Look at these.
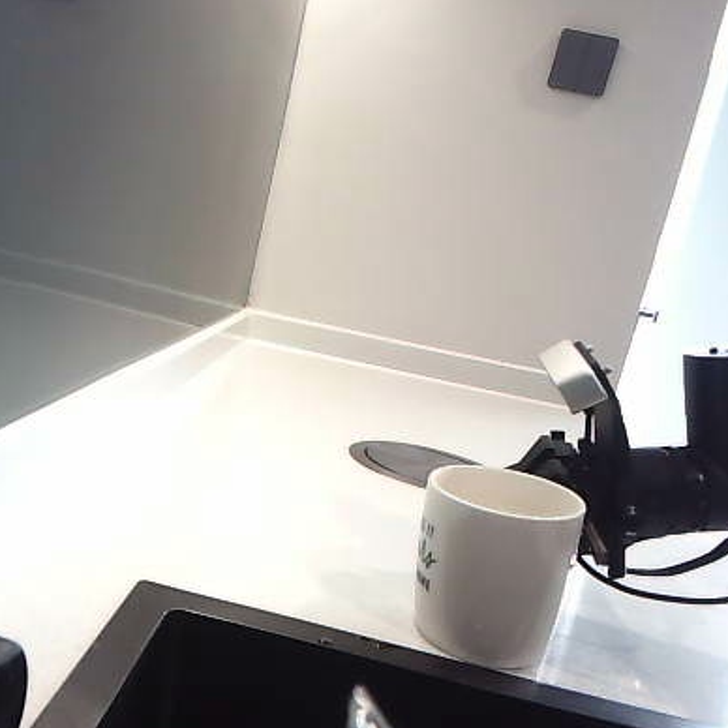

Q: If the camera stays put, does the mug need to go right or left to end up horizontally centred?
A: left
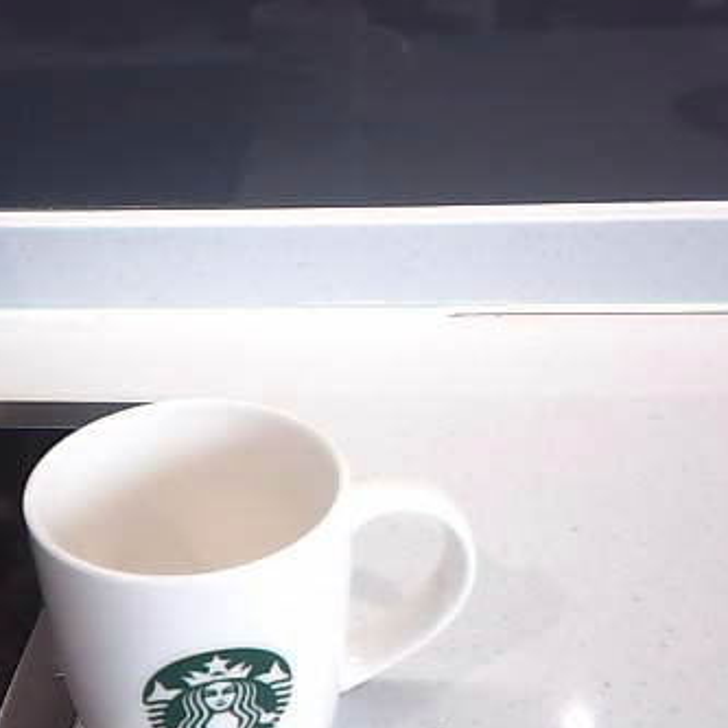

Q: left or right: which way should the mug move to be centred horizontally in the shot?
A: right
